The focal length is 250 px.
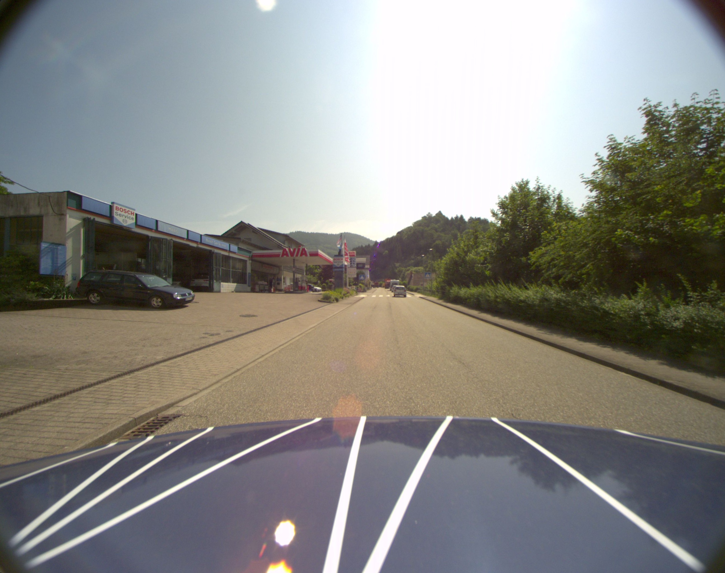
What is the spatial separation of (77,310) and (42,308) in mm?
1845

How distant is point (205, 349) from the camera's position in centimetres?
665

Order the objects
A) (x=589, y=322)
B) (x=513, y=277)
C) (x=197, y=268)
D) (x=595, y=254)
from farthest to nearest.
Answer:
(x=197, y=268), (x=513, y=277), (x=595, y=254), (x=589, y=322)

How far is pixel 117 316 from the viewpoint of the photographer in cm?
990

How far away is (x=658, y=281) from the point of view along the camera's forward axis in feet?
25.3

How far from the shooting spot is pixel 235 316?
38.4 feet

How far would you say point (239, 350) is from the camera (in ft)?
21.9

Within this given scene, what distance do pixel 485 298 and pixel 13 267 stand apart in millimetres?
22162

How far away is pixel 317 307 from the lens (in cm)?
1789

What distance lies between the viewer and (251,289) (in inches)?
1150

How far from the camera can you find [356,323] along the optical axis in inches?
458

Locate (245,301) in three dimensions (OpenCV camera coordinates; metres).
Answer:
(-8.33, 0.83, 17.84)

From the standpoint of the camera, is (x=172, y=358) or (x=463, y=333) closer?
(x=172, y=358)

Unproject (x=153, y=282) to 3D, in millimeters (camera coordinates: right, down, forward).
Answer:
(-9666, -314, 11671)

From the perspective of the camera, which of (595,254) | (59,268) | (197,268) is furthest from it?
(197,268)

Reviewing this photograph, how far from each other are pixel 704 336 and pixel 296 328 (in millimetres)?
10439

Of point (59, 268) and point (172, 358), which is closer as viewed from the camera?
point (172, 358)

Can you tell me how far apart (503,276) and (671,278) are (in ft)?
31.6

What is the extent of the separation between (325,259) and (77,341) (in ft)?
82.9

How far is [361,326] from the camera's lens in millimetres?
11036

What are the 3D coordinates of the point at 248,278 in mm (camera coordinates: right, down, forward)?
(-12897, -1235, 28463)

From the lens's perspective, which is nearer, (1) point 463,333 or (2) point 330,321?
(1) point 463,333

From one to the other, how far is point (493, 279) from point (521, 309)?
6699 mm
